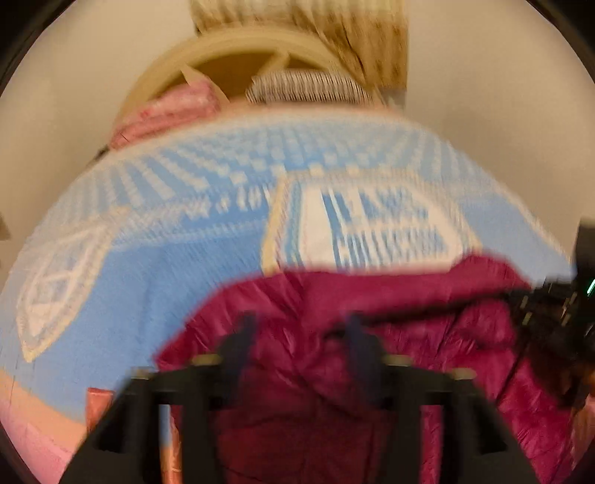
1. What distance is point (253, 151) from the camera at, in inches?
19.3in
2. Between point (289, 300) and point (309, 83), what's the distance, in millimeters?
1164mm
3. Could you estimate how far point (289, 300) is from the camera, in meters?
0.188m
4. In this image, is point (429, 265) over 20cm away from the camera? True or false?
true
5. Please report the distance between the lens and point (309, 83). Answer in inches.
36.1in
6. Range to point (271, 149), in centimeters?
49.6cm
